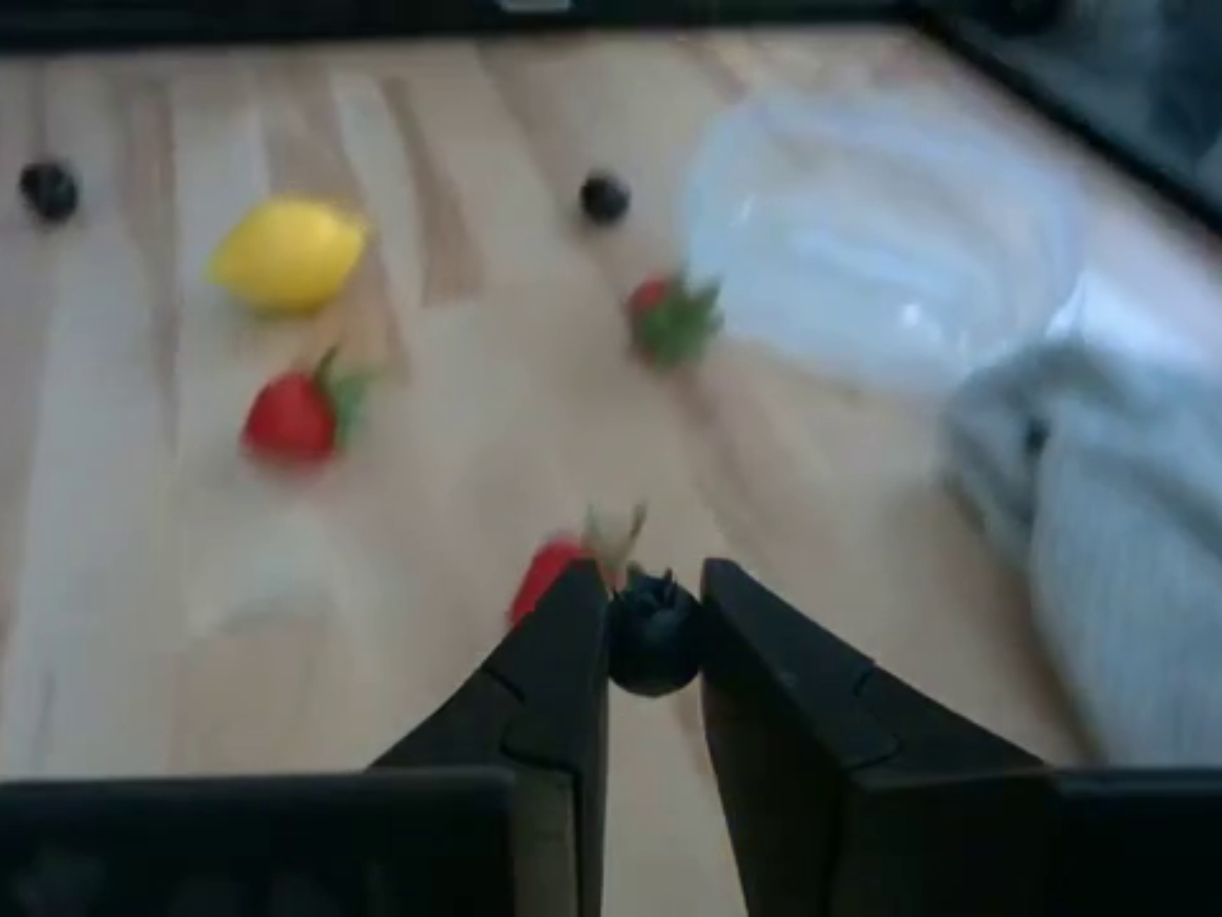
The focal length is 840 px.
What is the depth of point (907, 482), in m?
0.309
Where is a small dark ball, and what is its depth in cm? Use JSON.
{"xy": [49, 192], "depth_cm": 35.9}
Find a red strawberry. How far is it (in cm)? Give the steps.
Position in the image: (309, 406)
Edges: (263, 455), (344, 374)
Apparent span = √((344 − 263)² + (455 − 374)²) = 115 px
Actual span ≈ 3.8 cm
Depth = focal length × actual span / apparent span = 840 × 3.8 / 115 = 27.8 cm
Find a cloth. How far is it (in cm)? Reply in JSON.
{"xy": [1192, 505], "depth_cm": 23.0}
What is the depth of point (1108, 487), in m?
0.241
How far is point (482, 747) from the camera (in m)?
0.061
